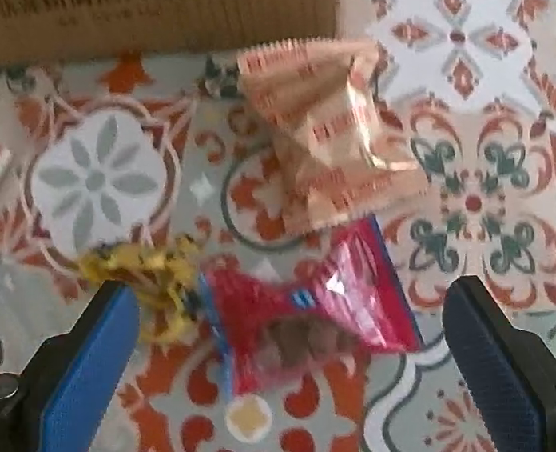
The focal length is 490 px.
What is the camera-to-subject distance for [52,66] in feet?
0.876

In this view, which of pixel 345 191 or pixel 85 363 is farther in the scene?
pixel 345 191

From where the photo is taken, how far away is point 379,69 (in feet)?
0.797

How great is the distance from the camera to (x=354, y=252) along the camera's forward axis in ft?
0.614

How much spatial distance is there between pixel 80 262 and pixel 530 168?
21.4cm

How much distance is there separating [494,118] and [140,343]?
0.200 m

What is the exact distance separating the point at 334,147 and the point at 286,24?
7.6 centimetres

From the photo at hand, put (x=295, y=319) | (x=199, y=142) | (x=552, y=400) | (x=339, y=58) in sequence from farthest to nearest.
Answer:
(x=199, y=142)
(x=339, y=58)
(x=295, y=319)
(x=552, y=400)

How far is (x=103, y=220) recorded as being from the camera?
0.231 m

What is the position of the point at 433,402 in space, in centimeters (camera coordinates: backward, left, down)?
(-19.0, -6.4, 7.5)

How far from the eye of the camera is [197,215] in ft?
0.744

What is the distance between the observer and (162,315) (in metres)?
0.212

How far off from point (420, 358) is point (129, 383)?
0.410 ft

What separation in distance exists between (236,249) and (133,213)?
54 millimetres

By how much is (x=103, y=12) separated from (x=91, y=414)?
0.200m

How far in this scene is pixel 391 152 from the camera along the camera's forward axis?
0.217 m

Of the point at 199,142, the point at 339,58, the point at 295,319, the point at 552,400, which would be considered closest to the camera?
the point at 552,400

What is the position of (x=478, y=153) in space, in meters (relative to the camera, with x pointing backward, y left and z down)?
(-0.223, -0.097, -0.033)

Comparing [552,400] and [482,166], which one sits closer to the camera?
[552,400]

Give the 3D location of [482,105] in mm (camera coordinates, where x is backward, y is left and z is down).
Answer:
(-231, -105, -59)

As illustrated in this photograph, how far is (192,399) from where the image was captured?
200 millimetres

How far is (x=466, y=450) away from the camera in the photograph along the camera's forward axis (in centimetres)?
18.1

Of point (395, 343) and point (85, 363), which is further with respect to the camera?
point (395, 343)
